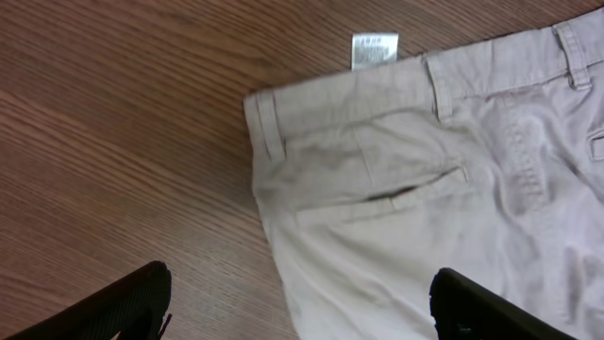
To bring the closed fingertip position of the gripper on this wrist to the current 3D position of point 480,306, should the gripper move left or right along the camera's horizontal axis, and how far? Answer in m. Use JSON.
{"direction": "right", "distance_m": 0.042}

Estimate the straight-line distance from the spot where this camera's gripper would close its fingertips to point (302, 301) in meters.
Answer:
0.220

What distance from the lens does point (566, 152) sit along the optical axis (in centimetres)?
26.2

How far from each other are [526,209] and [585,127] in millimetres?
83

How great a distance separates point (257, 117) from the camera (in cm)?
25.9

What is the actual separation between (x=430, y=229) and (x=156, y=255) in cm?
25.6

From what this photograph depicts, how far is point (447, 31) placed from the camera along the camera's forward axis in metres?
0.242

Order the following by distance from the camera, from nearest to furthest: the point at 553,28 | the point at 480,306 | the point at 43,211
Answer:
the point at 480,306 → the point at 553,28 → the point at 43,211

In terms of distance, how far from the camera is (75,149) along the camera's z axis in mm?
266

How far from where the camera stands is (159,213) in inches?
10.95

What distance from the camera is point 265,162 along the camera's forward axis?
0.267m

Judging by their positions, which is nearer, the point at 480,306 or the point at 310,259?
the point at 480,306

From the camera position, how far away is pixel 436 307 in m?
0.092

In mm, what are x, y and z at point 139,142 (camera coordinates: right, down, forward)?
(-142, -25, 264)

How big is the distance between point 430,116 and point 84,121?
0.969 feet

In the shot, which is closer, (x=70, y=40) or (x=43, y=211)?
(x=70, y=40)

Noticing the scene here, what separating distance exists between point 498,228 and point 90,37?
0.388 metres

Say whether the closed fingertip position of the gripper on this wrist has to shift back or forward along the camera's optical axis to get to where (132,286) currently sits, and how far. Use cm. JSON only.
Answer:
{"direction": "back", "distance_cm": 2.0}

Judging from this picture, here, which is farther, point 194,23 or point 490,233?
point 490,233

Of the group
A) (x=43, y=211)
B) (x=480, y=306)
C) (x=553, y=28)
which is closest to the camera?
(x=480, y=306)

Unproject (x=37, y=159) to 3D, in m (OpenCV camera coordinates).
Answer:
(-0.235, -0.011, 0.268)

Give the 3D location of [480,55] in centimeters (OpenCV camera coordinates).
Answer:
(14.4, -9.4, 24.6)

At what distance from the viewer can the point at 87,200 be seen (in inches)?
10.88

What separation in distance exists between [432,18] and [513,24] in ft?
0.213

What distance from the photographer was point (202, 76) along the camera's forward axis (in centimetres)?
25.2

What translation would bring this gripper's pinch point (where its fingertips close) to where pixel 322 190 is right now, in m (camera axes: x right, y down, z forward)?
(0.018, -0.017, 0.176)

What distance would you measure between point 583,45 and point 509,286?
217mm
